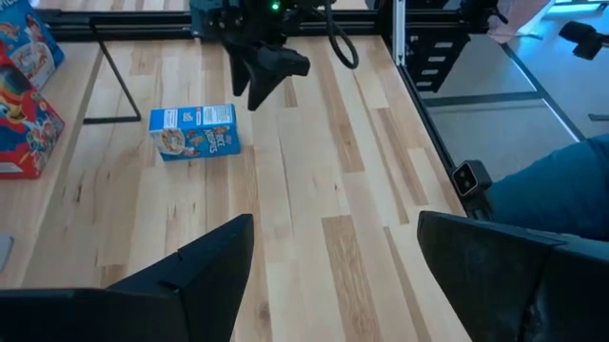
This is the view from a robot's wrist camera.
what is distance between the surface at 590,205 and the surface at 318,170
[inches] Digits only.
24.6
Which object, the surface at 590,205 or the surface at 350,227, has more distance to the camera?
surface at 590,205
Work out whether the surface at 203,181 or the surface at 307,84 is the more distant one.
surface at 307,84
Depth of the surface at 450,104 from the viewer? [inches] Digits only.
76.7
